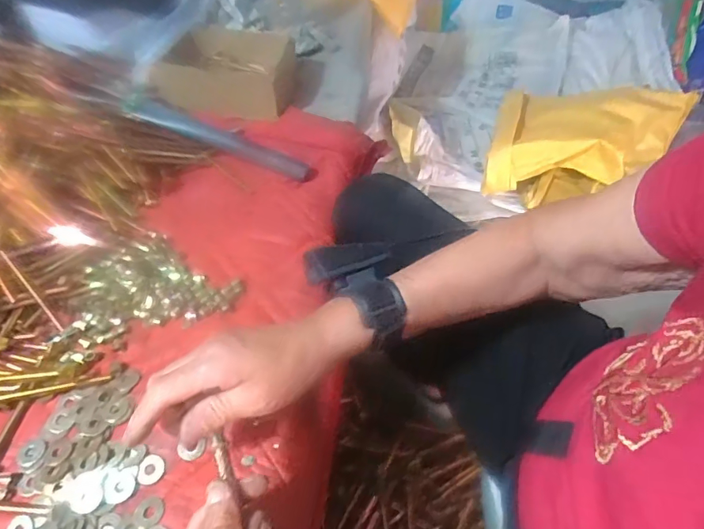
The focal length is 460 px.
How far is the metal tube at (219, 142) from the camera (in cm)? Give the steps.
Edge pixels: (127, 101), (313, 174)
Real size ~ 25.0 cm
Size in pixels = sqrt((313 - 127)**2 + (174 - 101)**2) = 200 px
Depth = focal length * real size / size in pixels = 460 * 25.0 / 200 = 57.5 cm
